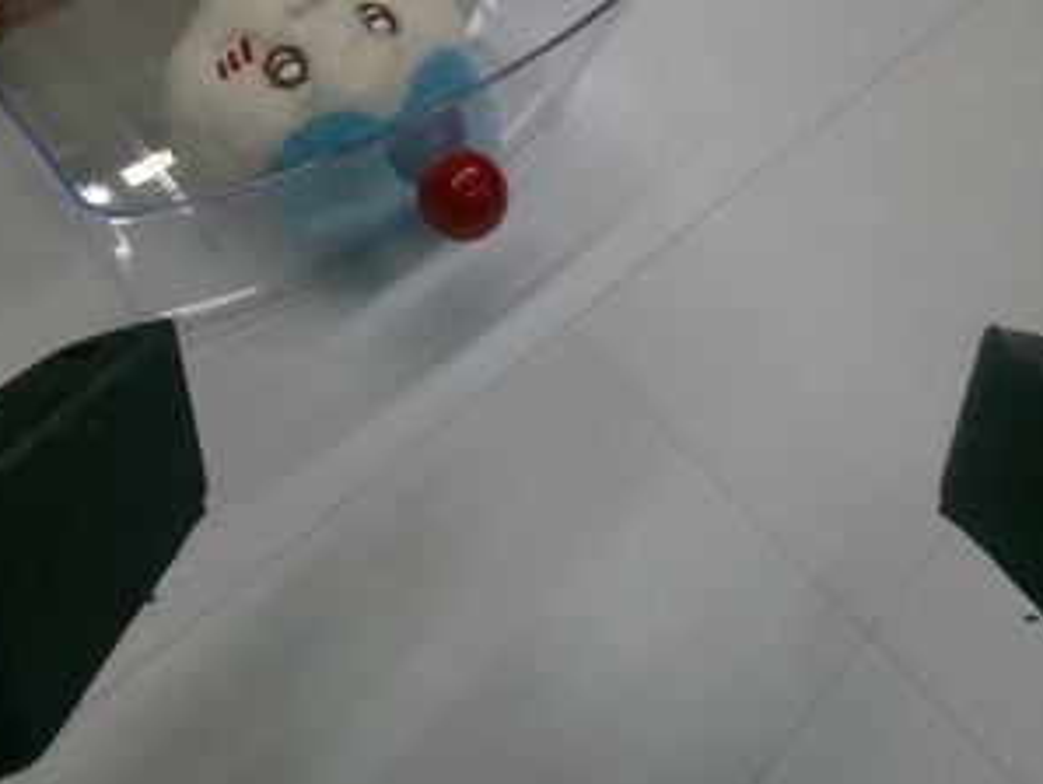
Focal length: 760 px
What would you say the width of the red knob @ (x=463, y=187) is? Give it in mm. Probably around 16 mm.
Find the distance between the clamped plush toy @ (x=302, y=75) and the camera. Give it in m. It's 0.140 m away.
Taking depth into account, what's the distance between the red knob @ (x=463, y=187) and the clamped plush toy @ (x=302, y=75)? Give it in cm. 3.6 cm
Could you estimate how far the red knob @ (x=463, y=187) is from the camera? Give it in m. About 0.141 m.
